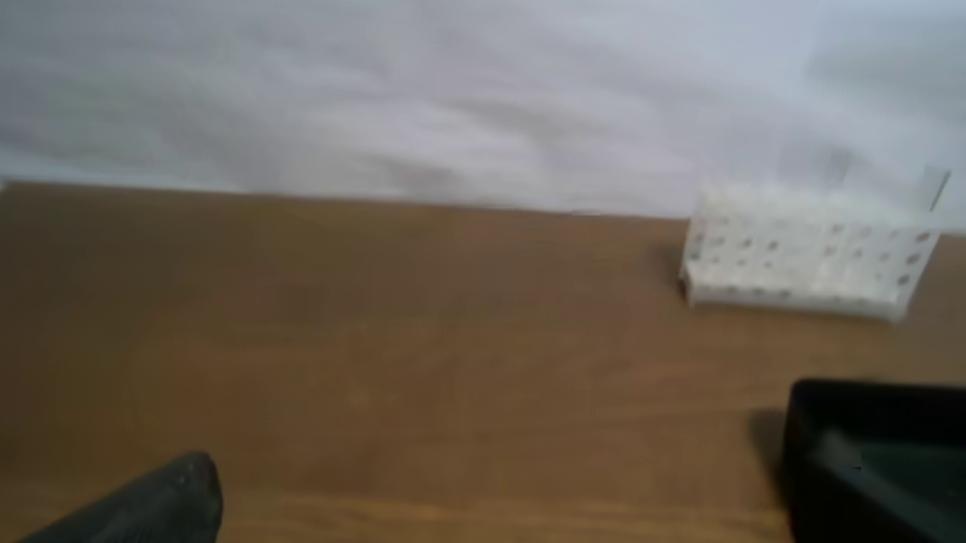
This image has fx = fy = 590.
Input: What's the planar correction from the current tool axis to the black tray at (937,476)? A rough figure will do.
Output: 0.24 m right; 0.18 m down
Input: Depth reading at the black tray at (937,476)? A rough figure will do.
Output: around 0.33 m
